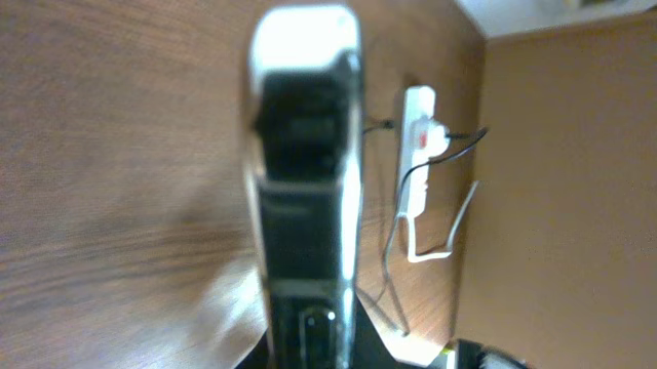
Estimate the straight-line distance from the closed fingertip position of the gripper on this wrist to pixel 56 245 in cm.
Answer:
19.6

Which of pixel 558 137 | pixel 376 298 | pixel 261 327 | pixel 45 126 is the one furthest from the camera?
pixel 558 137

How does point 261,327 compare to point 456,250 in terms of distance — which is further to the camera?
point 456,250

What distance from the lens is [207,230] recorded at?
0.28 meters

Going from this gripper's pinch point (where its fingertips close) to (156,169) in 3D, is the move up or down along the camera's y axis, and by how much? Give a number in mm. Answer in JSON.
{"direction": "up", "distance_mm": 45}

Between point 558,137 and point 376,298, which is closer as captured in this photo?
point 376,298

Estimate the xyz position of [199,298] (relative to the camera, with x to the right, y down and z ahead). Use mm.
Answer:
(-110, 96, 281)

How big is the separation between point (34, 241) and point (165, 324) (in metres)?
0.11

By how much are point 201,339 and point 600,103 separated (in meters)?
0.88

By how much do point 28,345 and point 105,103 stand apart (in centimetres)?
15.3

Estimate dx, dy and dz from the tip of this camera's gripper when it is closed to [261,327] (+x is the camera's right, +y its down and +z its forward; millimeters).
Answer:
(-68, 112, 244)

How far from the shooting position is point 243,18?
286 mm

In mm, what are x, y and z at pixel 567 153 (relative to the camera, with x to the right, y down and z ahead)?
(539, -73, 746)

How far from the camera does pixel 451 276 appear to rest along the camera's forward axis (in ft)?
2.69

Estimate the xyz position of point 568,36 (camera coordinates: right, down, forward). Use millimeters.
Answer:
(550, -343, 757)

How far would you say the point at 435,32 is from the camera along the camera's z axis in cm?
59.5

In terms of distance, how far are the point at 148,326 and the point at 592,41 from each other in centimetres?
96.3

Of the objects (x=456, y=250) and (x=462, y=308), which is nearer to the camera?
(x=456, y=250)

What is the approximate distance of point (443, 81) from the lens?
0.65m

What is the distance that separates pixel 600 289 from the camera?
2.310 ft

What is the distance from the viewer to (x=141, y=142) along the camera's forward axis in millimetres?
233

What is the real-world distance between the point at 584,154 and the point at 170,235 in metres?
0.84

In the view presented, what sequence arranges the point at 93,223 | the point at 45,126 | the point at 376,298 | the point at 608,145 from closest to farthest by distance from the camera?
1. the point at 45,126
2. the point at 93,223
3. the point at 376,298
4. the point at 608,145

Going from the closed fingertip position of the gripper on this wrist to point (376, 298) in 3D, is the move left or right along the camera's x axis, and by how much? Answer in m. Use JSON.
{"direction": "right", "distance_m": 0.076}

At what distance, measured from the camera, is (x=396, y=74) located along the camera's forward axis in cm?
50.2

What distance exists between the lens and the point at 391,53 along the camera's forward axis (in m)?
0.48

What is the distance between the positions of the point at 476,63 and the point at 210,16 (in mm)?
718
